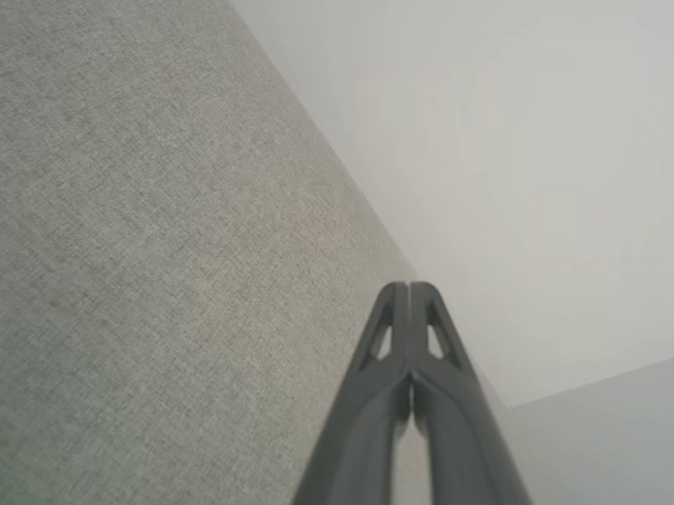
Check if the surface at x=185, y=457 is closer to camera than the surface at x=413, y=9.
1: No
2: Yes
2: Yes
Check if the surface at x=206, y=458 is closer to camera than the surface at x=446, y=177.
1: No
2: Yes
2: Yes
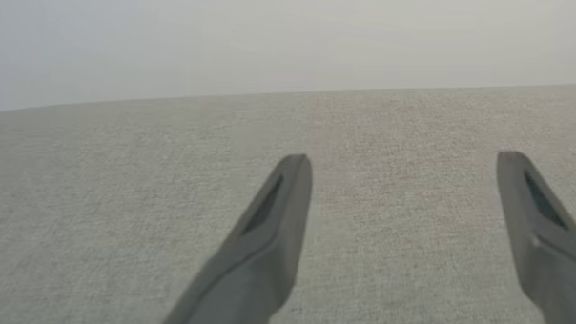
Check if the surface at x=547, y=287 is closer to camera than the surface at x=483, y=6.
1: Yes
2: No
1: Yes
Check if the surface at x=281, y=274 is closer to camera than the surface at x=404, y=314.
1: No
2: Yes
2: Yes
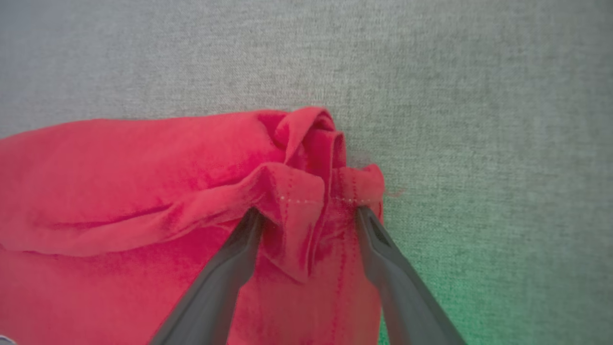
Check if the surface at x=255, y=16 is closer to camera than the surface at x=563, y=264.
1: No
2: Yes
1: No
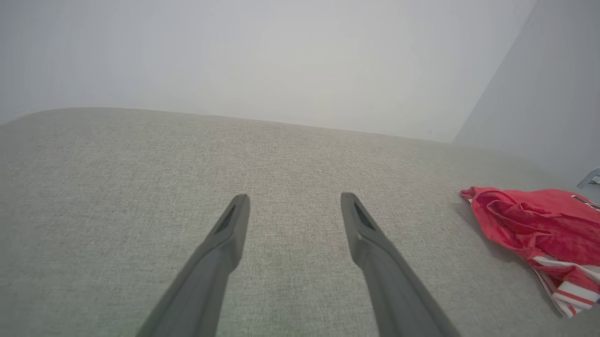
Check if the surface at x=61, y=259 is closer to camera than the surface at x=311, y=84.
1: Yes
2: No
1: Yes
